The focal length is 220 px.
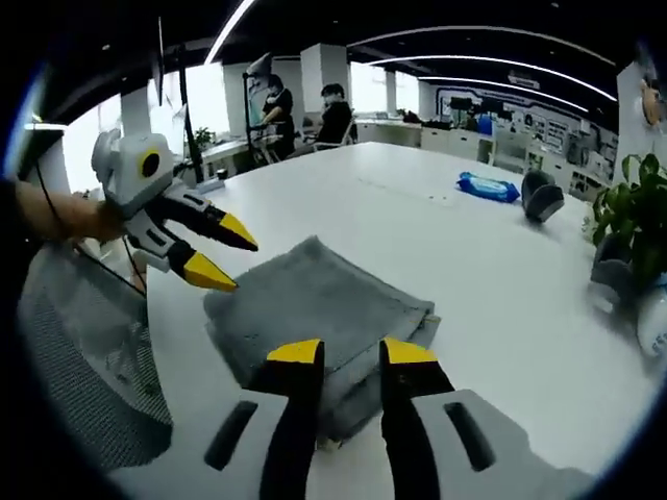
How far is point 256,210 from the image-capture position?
461 millimetres

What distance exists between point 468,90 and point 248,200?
7.290m

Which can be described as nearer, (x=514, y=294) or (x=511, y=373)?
(x=511, y=373)

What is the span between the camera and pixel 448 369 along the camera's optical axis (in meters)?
0.159

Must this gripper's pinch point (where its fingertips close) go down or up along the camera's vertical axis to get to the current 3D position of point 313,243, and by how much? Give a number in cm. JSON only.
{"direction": "up", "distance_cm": 5.4}

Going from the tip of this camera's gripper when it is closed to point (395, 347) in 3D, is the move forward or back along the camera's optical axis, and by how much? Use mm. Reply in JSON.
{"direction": "back", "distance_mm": 31}

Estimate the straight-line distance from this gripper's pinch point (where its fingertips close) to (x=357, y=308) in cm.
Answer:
7.2

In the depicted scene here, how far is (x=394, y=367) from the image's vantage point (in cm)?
8.0

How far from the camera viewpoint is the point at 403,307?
0.194 meters

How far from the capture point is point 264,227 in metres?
0.394

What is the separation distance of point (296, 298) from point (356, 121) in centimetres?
368.6

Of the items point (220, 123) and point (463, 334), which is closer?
point (463, 334)

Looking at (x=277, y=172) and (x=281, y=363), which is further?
(x=277, y=172)

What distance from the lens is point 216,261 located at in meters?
0.310

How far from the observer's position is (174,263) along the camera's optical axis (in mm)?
147

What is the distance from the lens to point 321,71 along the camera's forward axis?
11.080 feet

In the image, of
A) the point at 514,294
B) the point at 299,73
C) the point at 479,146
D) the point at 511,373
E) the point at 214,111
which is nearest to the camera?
the point at 511,373

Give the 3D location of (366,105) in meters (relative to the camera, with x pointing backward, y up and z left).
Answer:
(-4.915, 3.554, -0.523)

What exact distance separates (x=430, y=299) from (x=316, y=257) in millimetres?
146

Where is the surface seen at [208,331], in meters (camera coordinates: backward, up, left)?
(-0.202, -0.103, 0.158)

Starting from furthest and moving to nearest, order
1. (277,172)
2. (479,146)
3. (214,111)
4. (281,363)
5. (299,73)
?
(299,73), (214,111), (479,146), (277,172), (281,363)

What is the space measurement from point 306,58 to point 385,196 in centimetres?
486.0

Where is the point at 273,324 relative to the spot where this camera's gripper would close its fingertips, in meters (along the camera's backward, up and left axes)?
(-0.063, -0.023, 0.080)

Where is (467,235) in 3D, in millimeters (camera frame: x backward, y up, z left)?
(-336, 11, -207)

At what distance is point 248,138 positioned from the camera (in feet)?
5.671

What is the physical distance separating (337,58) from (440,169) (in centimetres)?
455.7
